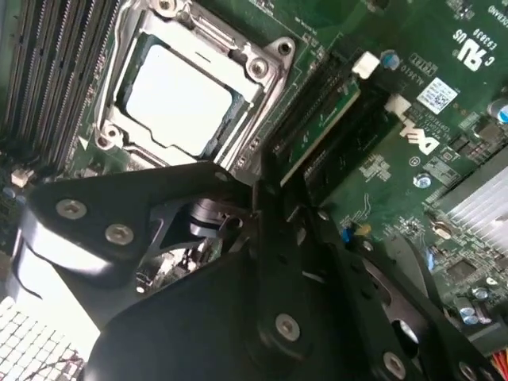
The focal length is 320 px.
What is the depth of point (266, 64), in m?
0.135
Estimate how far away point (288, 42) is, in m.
0.134
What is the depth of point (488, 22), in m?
0.121
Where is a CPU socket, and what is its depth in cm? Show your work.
Pixel: (191, 89)
Opposite edges: (109, 65), (266, 114)
Apparent span = sqrt((266 - 109)^2 + (114 - 65)^2) = 164 px
Real span ≈ 7.8 cm
Depth = focal length * real span / apparent span = 320 * 7.8 / 164 = 15.2 cm
